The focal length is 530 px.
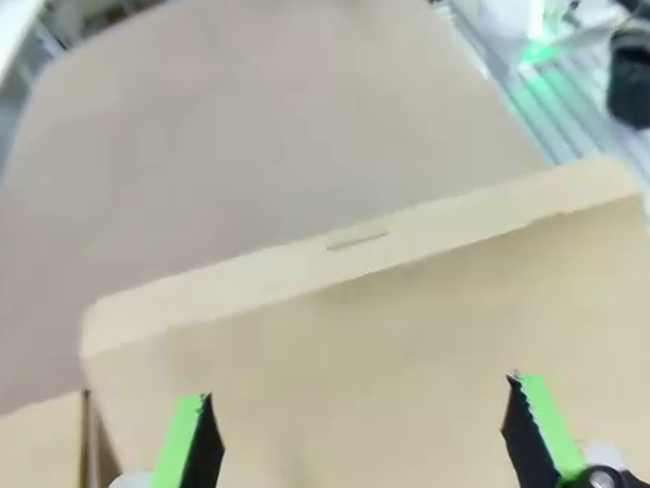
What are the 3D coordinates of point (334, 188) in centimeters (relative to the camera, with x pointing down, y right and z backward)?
(-4.6, 0.8, -44.2)

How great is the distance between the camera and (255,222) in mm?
445

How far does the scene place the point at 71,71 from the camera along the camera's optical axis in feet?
2.47

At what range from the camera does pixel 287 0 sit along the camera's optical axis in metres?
0.67

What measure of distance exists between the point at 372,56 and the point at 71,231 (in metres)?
0.36

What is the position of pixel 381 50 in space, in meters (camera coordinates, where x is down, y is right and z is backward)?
(-0.205, 0.059, -0.540)

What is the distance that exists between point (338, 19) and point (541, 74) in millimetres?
283

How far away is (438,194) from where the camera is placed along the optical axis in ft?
1.34

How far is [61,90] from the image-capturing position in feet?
2.37

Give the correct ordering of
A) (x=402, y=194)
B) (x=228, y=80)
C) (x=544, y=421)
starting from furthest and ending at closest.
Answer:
(x=228, y=80), (x=402, y=194), (x=544, y=421)

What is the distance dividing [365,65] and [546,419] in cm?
48.1

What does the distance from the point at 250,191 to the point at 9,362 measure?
0.922 ft

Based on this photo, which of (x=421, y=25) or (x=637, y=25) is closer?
(x=421, y=25)

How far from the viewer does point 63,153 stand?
60.8cm

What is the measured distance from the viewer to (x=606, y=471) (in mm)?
86

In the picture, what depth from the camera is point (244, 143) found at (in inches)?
20.07

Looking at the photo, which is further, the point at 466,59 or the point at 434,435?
the point at 466,59

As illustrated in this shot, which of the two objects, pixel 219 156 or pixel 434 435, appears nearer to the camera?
pixel 434 435

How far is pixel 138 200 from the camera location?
1.661 feet

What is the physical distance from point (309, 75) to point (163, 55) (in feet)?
0.83

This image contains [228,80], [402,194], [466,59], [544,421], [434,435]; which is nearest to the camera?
[544,421]

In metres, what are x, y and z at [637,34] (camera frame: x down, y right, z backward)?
(-0.256, 0.374, -0.533)

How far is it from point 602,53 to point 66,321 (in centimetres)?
74.1
